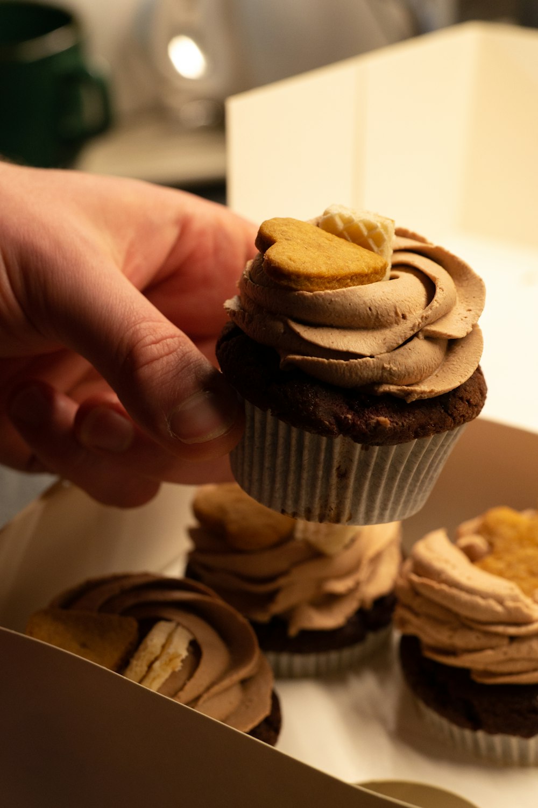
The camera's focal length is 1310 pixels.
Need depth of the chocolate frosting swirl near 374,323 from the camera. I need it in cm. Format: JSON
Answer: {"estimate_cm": 33.0}
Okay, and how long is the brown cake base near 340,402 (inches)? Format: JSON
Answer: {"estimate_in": 2.6}
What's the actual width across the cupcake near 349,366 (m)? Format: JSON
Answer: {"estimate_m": 0.069}
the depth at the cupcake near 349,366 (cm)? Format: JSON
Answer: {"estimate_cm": 32.6}
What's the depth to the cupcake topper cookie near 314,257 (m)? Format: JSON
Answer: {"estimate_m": 0.328}
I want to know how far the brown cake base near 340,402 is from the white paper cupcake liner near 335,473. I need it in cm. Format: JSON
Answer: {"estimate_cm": 2.8}
